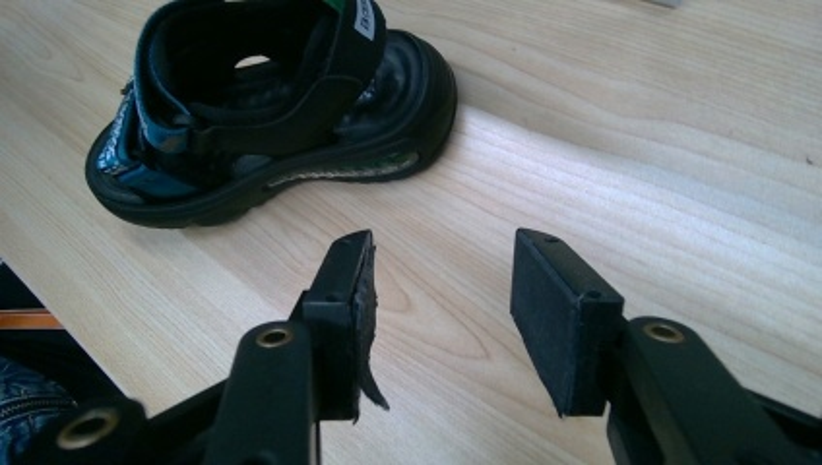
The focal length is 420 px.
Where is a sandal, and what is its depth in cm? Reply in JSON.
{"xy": [229, 130], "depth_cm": 15.9}
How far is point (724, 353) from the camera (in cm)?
15.3
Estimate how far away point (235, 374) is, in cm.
6.0
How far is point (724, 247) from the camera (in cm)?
16.2
